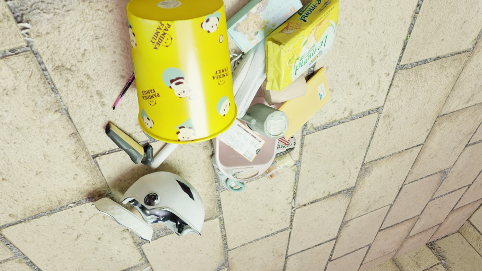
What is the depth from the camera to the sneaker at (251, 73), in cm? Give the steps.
Opposite edges: (264, 38), (237, 118)
Actual size parallel to the image plane ≈ 21.7 cm
Size in pixels = √((264 − 237)² + (118 − 38)²) = 84 px
Focal length ≈ 350 px
Depth = focal length × actual size / size in pixels = 350 × 21.7 / 84 = 90.4 cm
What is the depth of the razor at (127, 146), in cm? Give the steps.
Opposite edges: (105, 131), (153, 160)
Actual size parallel to the image plane ≈ 15.2 cm
Size in pixels = √((153 − 105)² + (160 − 131)²) = 56 px
Depth = focal length × actual size / size in pixels = 350 × 15.2 / 56 = 95.0 cm
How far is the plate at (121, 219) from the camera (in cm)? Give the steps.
Opposite edges: (97, 200), (152, 235)
Actual size parallel to the image plane ≈ 19.8 cm
Size in pixels = √((152 − 97)² + (235 − 200)²) = 65 px
Depth = focal length × actual size / size in pixels = 350 × 19.8 / 65 = 106.6 cm
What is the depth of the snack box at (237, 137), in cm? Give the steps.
Opposite edges: (218, 134), (253, 159)
Actual size parallel to the image plane ≈ 12.1 cm
Size in pixels = √((253 − 218)² + (159 − 134)²) = 43 px
Depth = focal length × actual size / size in pixels = 350 × 12.1 / 43 = 98.5 cm
